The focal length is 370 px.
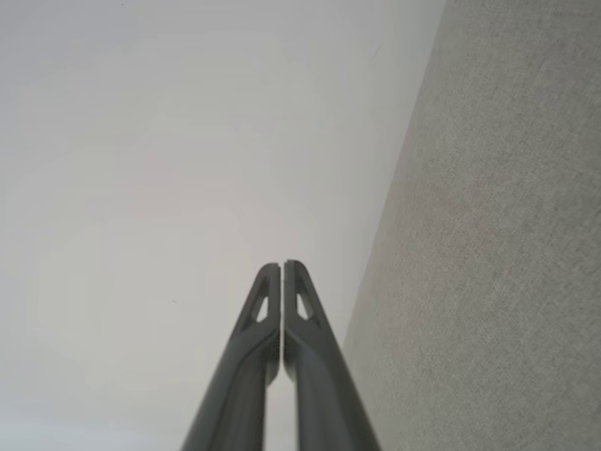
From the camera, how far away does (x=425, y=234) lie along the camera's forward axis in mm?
321

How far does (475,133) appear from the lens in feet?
0.843

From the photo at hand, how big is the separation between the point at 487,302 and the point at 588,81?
0.427 feet

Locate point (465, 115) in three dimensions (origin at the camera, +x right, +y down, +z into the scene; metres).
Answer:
(0.122, -0.081, 0.274)

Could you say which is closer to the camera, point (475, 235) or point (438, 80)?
point (475, 235)

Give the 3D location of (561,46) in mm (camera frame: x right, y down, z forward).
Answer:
(132, -90, 185)

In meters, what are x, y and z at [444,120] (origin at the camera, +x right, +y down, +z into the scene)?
(0.120, -0.088, 0.308)

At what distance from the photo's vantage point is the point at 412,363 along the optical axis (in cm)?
32.7

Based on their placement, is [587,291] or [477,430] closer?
[587,291]

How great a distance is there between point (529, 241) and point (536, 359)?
0.197ft

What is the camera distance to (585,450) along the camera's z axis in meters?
0.167

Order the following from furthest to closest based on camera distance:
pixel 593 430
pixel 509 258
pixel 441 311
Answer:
pixel 441 311 > pixel 509 258 > pixel 593 430

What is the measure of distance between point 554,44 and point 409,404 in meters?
0.288

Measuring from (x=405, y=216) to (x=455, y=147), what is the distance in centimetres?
10.1

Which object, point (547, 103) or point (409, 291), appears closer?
point (547, 103)

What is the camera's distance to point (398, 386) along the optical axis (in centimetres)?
35.7

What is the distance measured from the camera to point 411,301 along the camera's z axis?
339mm

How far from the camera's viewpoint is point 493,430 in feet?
0.729

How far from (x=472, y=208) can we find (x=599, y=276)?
0.098m

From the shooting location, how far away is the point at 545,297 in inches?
7.43

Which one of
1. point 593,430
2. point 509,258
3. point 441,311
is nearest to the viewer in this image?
point 593,430

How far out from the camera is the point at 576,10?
0.177 m

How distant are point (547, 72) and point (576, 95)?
0.091 feet
